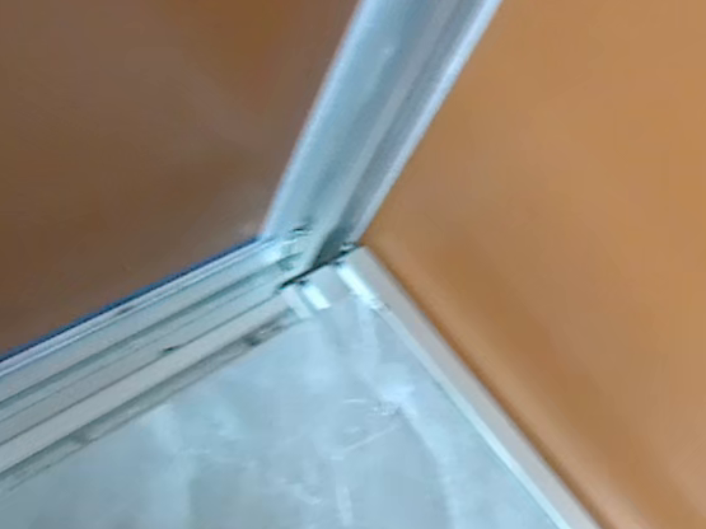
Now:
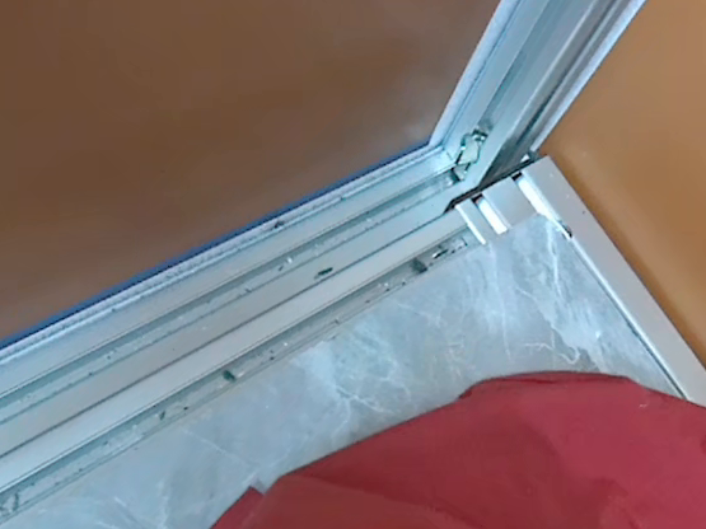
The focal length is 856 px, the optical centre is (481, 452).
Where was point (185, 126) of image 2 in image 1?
[35, 228]
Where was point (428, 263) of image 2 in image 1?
[259, 338]
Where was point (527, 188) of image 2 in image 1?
[345, 273]
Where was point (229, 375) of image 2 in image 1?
[81, 438]
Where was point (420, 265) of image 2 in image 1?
[252, 339]
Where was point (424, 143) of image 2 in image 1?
[255, 238]
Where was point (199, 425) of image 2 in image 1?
[54, 477]
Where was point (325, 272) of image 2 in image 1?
[168, 349]
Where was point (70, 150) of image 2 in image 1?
out of view
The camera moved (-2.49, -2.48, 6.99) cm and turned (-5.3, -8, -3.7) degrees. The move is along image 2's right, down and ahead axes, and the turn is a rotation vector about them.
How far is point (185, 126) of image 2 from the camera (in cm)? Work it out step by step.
Match in image 1: (35, 228)
Lens distortion: small, but non-square pixels can throw off triangulation
Depth by eye ≈ 29.3 cm
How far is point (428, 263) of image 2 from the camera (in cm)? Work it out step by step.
Match in image 1: (259, 338)
Lens distortion: small, but non-square pixels can throw off triangulation
Depth by eye ≈ 38.8 cm
